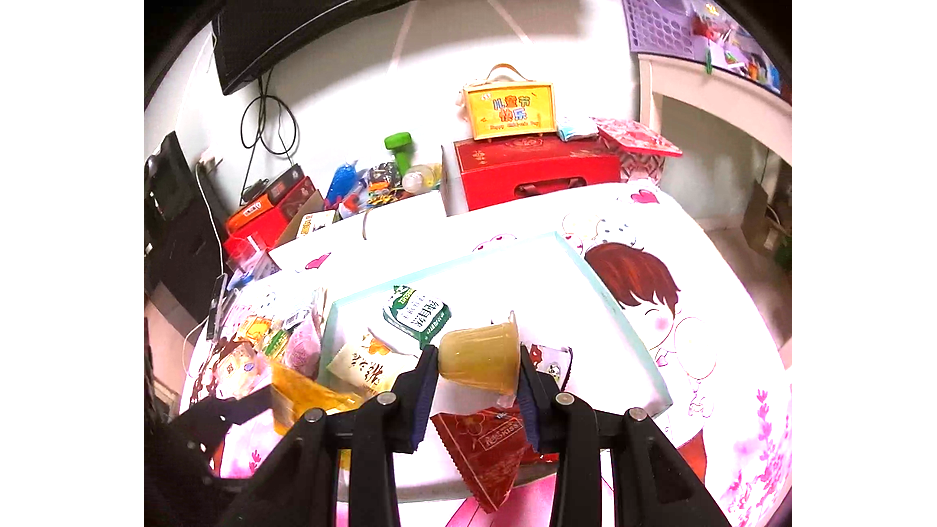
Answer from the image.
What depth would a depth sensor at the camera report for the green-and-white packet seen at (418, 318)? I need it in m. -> ~0.237 m
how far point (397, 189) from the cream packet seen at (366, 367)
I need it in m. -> ~0.464 m
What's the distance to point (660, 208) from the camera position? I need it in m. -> ~0.301 m
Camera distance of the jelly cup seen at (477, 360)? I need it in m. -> ~0.102 m
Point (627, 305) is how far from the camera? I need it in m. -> ~0.219 m
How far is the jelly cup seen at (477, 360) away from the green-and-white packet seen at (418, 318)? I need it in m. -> ~0.145 m
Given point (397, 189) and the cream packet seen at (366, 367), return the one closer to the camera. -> the cream packet seen at (366, 367)
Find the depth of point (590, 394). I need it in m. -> ~0.178 m
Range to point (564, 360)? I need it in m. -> ~0.179 m
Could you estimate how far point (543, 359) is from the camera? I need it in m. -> ~0.183 m
